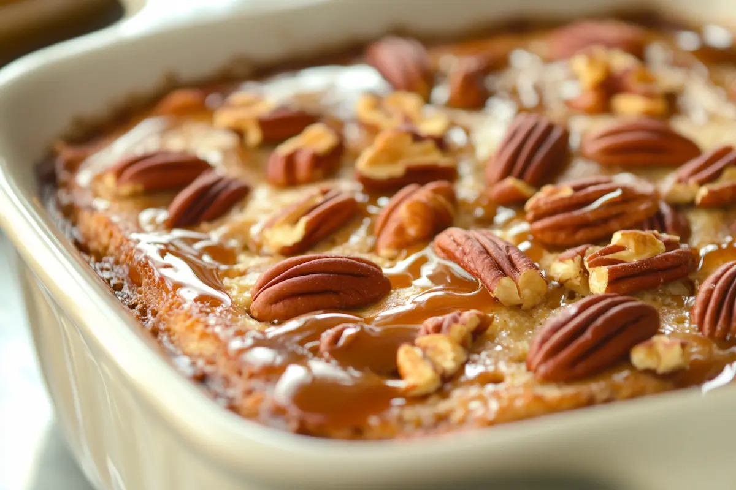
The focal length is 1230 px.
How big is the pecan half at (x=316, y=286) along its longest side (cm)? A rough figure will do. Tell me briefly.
The overall length of the pecan half at (x=316, y=286) works out to 3 cm.
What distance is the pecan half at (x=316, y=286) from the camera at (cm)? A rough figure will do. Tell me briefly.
The pecan half at (x=316, y=286) lies at roughly 28 cm from the camera.
